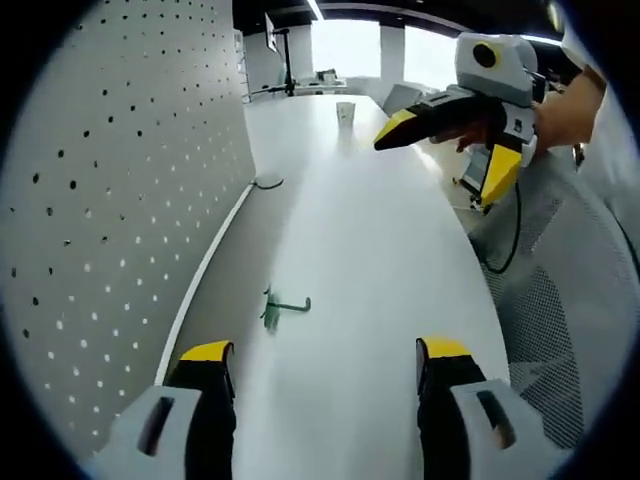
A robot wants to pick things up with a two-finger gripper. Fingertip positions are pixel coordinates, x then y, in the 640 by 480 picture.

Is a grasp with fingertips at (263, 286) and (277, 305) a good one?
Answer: No

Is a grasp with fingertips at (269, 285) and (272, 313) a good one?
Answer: No

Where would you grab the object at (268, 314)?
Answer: [[257, 307], [280, 323]]

